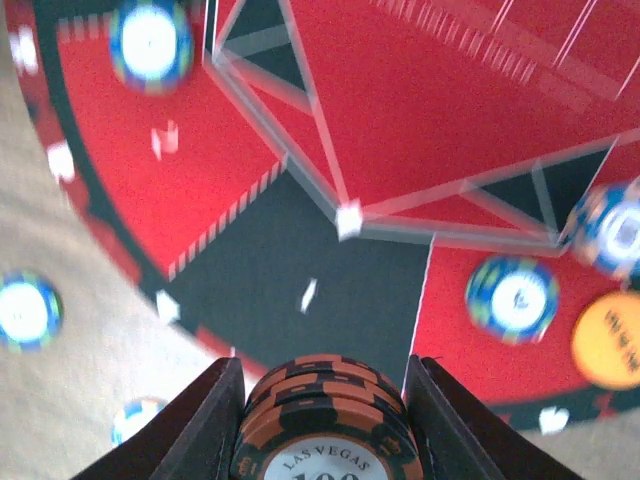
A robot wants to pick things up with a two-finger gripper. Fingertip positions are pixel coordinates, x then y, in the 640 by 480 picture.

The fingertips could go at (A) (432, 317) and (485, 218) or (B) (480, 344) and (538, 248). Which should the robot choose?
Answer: B

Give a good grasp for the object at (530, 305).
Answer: [[482, 350], [535, 243]]

